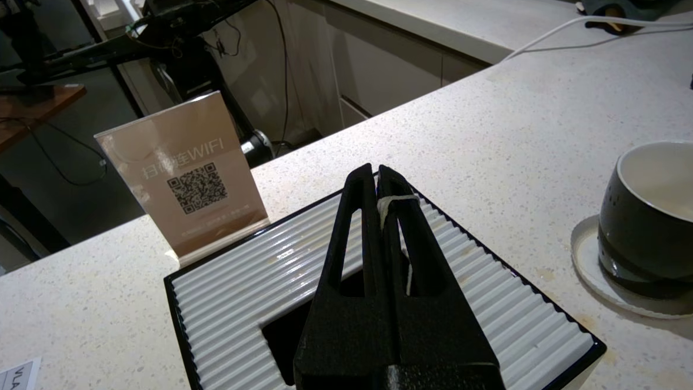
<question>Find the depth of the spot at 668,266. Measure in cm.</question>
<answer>About 27 cm</answer>
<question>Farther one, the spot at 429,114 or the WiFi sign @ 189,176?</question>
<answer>The spot at 429,114</answer>
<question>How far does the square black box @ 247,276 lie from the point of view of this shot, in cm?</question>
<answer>About 18 cm</answer>
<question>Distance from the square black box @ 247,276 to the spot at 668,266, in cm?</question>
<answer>About 29 cm</answer>
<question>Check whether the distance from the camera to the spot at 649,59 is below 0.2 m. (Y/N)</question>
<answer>N</answer>
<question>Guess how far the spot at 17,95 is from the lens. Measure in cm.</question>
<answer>About 94 cm</answer>
